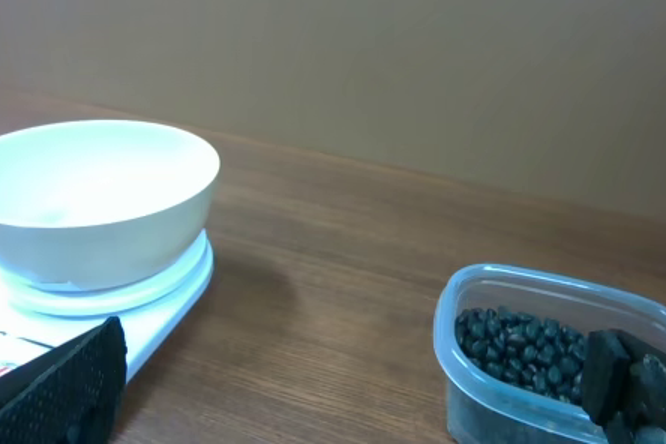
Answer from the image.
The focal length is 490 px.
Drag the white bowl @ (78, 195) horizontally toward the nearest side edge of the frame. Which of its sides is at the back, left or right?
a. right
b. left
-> a.
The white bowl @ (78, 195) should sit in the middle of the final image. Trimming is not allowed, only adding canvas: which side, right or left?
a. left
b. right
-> a.
